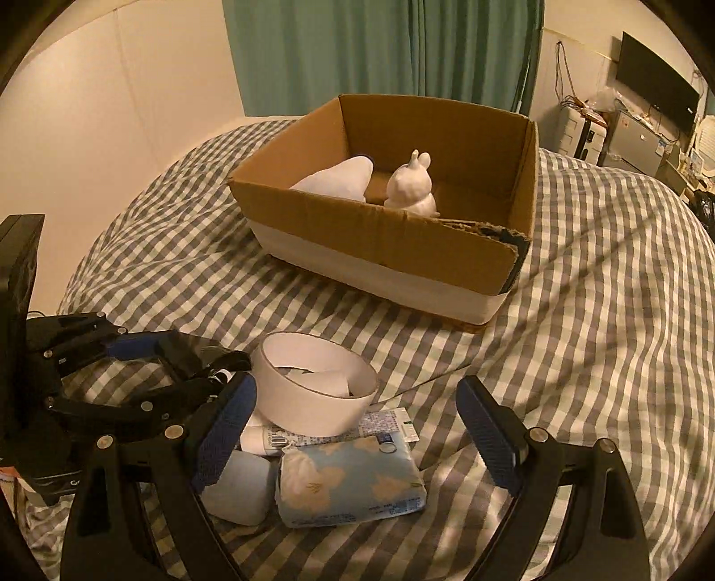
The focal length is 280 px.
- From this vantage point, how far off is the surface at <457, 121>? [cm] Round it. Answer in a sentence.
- From the viewpoint of this photo, the surface at <457, 121> is 23 cm away.
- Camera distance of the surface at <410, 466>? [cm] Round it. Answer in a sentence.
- The distance between the lens and the surface at <410, 466> is 13 cm.
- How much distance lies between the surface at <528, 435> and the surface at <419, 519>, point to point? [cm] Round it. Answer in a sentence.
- The surface at <528, 435> and the surface at <419, 519> are 8 cm apart.
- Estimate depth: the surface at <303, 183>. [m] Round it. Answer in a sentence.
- From the lens, the surface at <303, 183> is about 0.25 m away.
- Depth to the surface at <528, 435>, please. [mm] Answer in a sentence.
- Looking through the camera, the surface at <528, 435> is about 66 mm away.
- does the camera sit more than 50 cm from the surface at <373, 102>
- No.
